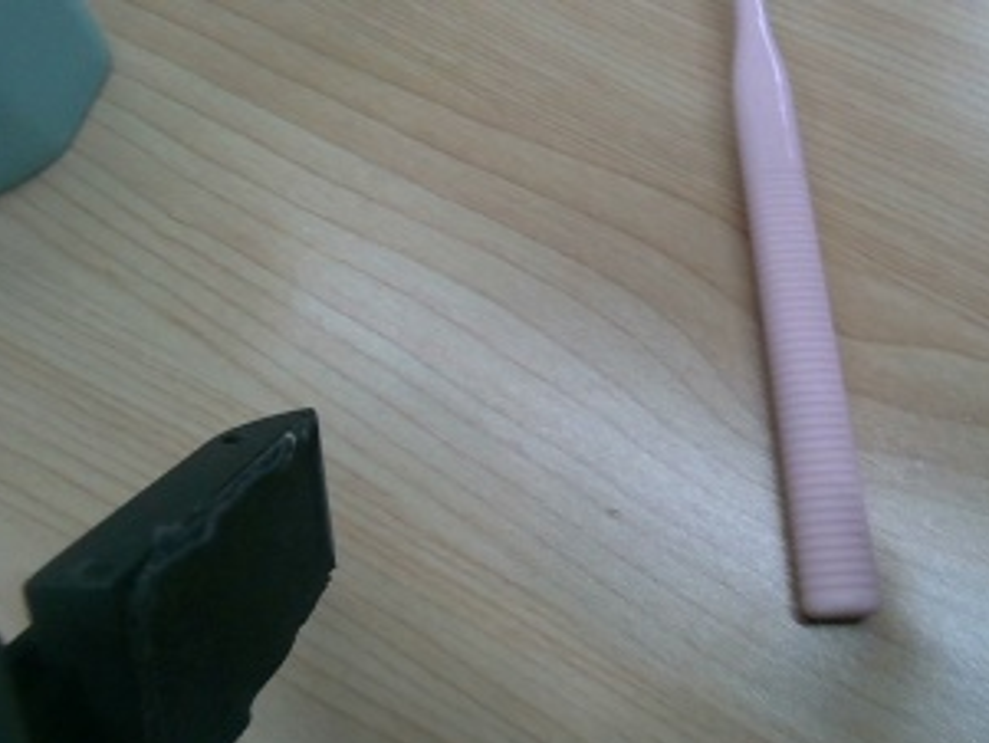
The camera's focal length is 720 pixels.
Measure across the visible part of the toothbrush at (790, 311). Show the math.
True size: about 1.2 cm
Edges: (763, 316), (824, 306)
Size in pixels = sqrt((824 - 763)^2 + (316 - 306)^2) = 62 px
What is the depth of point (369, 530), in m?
0.131
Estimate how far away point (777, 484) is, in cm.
12.9
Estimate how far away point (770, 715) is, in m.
0.115
